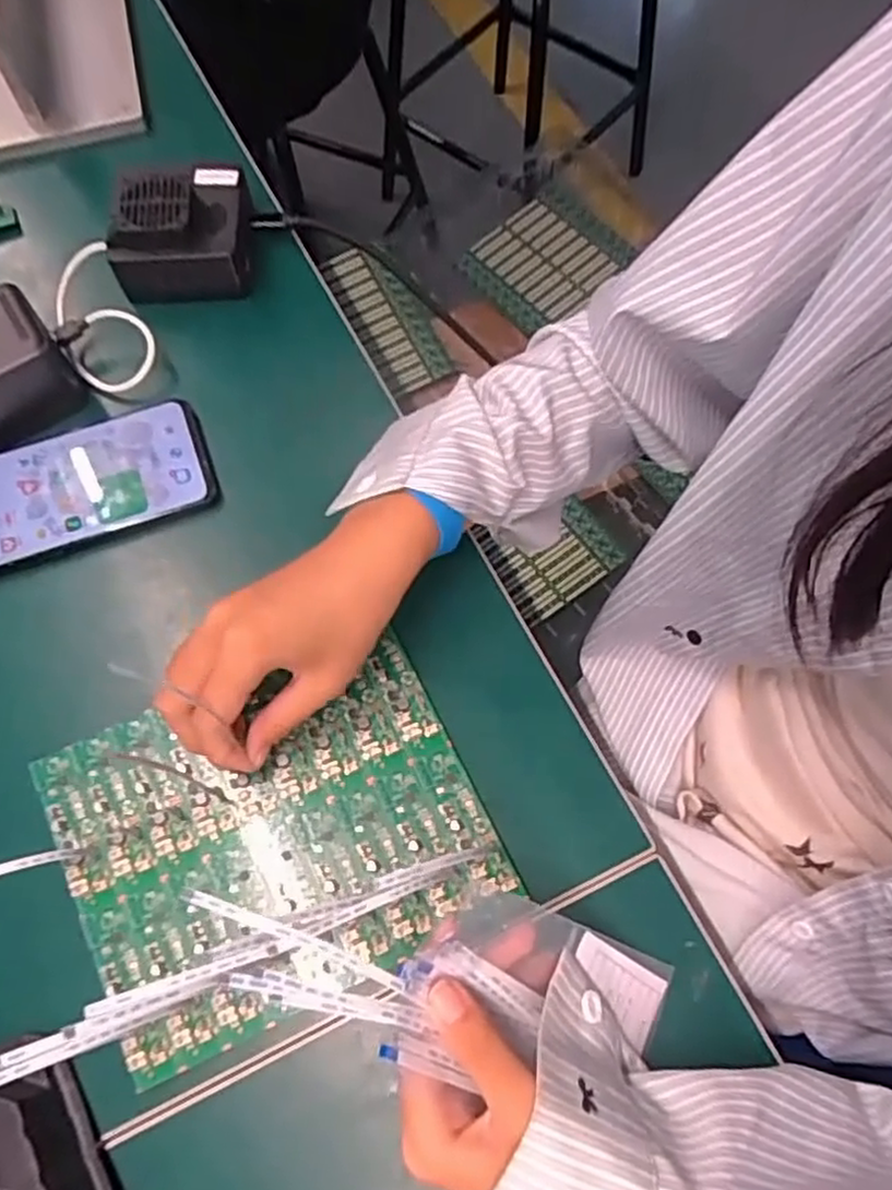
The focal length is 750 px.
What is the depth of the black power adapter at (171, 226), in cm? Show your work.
Edges: (106, 235), (252, 234)
True size ≈ 8.7 cm
Apparent size = √((252 − 106)² + (235 − 234)²) = 146 px
Depth = focal length × true size / apparent size = 750 × 8.7 / 146 = 44.7 cm
